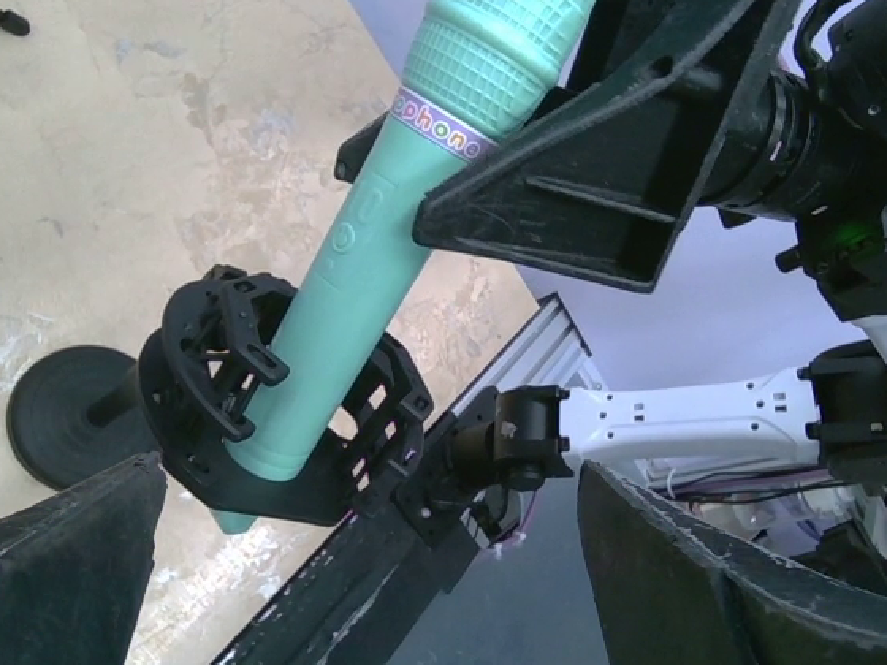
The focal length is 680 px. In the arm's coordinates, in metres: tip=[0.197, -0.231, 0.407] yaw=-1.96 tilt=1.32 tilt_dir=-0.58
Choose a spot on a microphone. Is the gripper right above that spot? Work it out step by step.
Microphone: at (502, 27)
Spot straight below the gripper: (12, 592)
Offset right in the image ≈ 0.019 m
Offset up in the image ≈ 0.121 m
Image right, in the arm's axes = (cos(yaw), sin(yaw)) = (cos(-1.96), sin(-1.96)) = (-0.379, -0.925)
Image up, in the arm's axes = (-sin(yaw), cos(yaw)) = (0.925, -0.379)
Move = offset right · image right + offset up · image up = 0.019 · (-0.379, -0.925) + 0.121 · (0.925, -0.379) = (0.105, -0.063) m
Goal = tip + move = (0.197, -0.231) + (0.105, -0.063) = (0.302, -0.294) m
Distance to move = √(0.105² + (-0.063)²) = 0.122 m
Lined up (within 0.02 m)? 0.122 ≥ 0.02, so no
